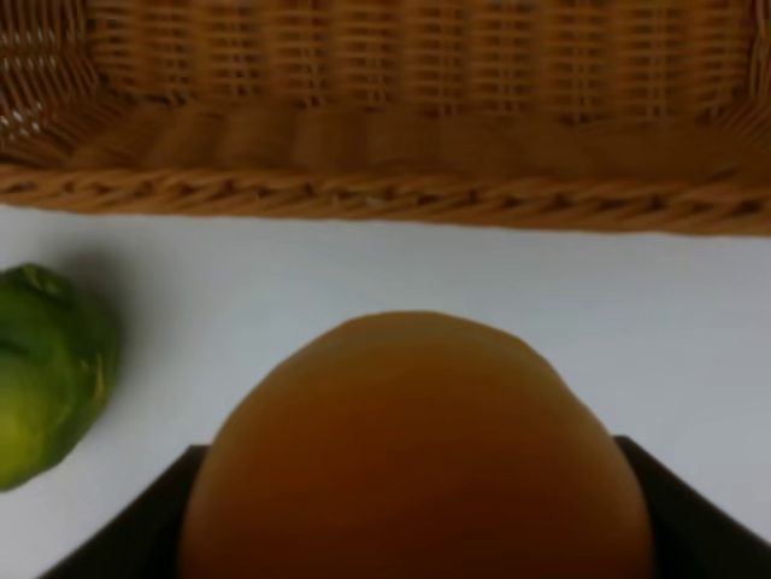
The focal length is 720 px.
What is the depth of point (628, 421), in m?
0.288
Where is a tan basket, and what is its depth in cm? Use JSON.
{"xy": [386, 134], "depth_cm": 24.7}
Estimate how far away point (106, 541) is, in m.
0.102
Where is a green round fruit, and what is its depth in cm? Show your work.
Pixel: (47, 369)
Opposite edges: (60, 275), (60, 460)
Apparent size = 460 - 275 = 185 px
Physical size ≈ 6.3 cm
Distance from the camera = focal length * physical size / apparent size = 720 * 6.3 / 185 = 24.5 cm
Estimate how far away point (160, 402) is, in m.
0.293
